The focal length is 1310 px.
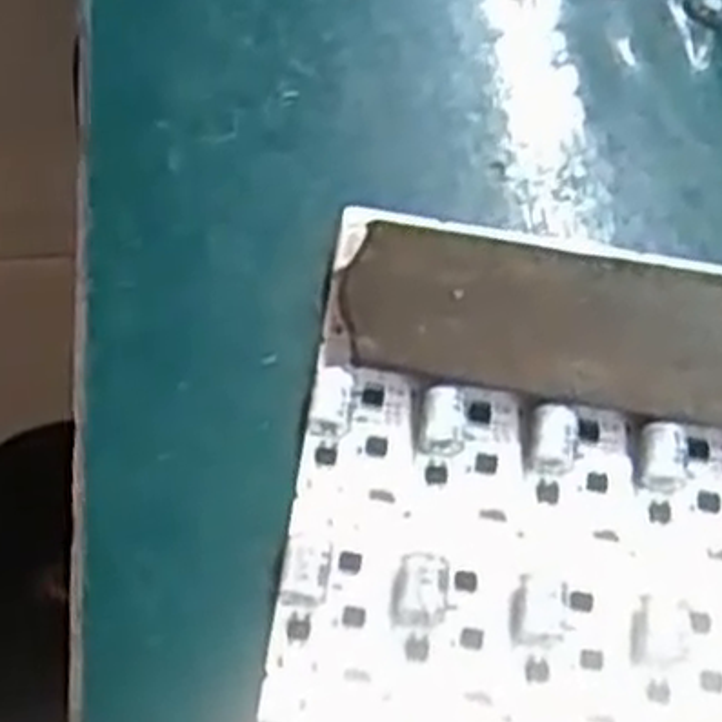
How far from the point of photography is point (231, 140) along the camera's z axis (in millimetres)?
349

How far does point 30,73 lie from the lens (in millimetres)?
1208

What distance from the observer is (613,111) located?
0.36 m

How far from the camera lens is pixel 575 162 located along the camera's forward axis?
35.2cm

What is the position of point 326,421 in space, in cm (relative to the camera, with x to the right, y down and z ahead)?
(-0.8, 1.3, 30.7)

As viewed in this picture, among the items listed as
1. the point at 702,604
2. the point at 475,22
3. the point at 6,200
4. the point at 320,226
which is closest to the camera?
the point at 702,604

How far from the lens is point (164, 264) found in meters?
0.33

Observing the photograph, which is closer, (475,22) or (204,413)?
(204,413)

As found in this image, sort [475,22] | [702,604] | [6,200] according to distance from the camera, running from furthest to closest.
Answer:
[6,200] → [475,22] → [702,604]

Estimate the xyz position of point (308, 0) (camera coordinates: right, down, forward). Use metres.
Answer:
(-0.015, -0.104, 0.371)

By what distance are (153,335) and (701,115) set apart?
16.3 centimetres

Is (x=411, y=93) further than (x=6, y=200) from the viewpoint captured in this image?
No

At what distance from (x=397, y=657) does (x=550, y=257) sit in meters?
0.10

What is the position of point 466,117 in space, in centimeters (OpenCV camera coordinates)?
(2.9, -6.7, 35.6)

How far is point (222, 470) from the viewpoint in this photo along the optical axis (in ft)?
1.00

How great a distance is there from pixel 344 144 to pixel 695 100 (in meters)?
0.10

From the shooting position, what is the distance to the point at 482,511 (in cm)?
30.7

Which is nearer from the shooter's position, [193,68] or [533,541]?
[533,541]

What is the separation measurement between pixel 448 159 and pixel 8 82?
95.2 centimetres

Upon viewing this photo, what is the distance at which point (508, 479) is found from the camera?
1.021 ft

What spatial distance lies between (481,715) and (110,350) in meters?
0.12

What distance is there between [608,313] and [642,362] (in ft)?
0.04

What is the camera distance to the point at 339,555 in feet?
0.98
